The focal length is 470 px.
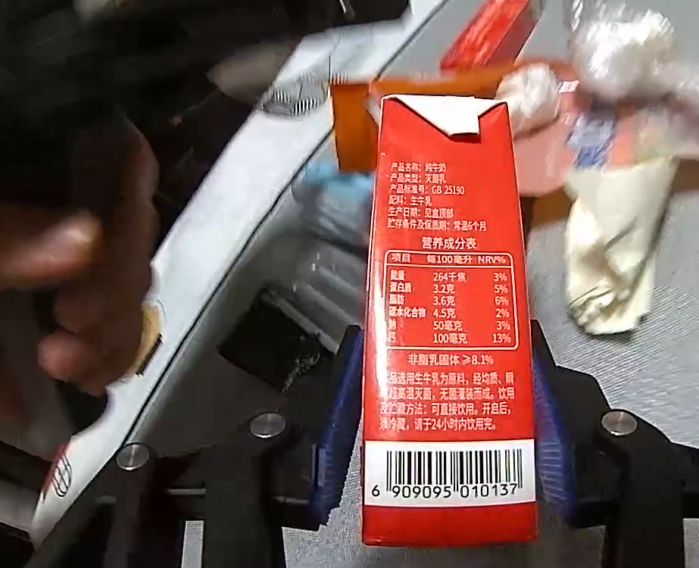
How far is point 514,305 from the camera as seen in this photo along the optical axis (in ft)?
0.326

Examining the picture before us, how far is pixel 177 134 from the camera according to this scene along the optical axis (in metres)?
0.471

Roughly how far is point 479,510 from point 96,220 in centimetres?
11.7

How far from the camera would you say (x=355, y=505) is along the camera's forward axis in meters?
0.188

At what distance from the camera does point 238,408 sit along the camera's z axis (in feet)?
0.794

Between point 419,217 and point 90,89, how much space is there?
85 mm

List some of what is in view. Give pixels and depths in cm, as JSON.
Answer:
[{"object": "cream wrapper", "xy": [616, 244], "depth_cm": 15.5}, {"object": "red milk carton", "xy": [447, 275], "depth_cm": 10.3}]

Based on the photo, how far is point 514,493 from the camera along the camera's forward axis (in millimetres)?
85

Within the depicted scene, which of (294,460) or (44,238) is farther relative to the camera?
(44,238)

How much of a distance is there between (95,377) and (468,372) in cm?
12.9

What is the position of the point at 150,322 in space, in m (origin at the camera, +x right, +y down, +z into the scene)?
(-0.144, 0.030, 0.314)

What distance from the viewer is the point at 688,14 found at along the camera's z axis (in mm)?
225

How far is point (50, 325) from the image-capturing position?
5.14 inches

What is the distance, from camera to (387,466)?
0.091 m

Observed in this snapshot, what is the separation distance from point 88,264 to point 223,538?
0.087 m

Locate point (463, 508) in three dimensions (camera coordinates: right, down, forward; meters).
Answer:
(0.021, 0.047, 0.086)

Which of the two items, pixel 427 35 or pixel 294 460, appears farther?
pixel 427 35

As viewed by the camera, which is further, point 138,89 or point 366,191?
point 366,191
